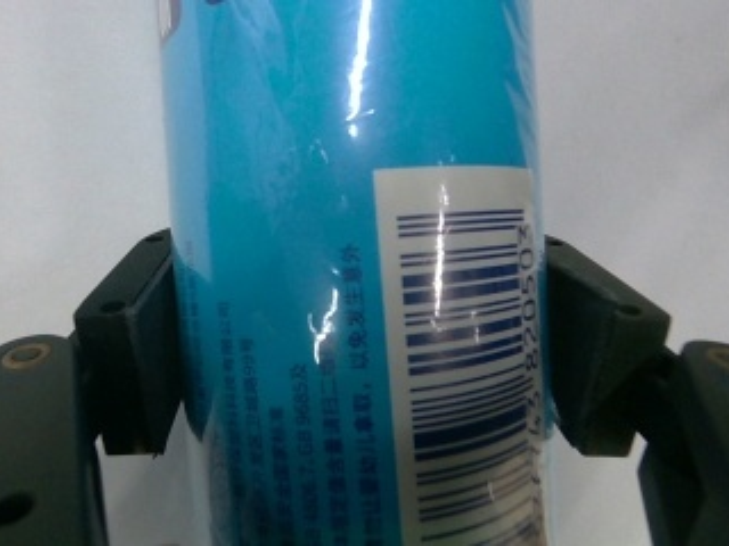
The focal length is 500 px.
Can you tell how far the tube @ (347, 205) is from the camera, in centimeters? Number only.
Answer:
5.5
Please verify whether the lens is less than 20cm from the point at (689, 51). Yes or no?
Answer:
Yes
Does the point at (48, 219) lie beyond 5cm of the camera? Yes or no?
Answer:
Yes
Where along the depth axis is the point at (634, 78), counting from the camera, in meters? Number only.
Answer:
0.130
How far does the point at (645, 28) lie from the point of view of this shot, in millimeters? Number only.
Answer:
130
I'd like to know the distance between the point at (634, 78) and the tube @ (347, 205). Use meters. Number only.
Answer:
0.110
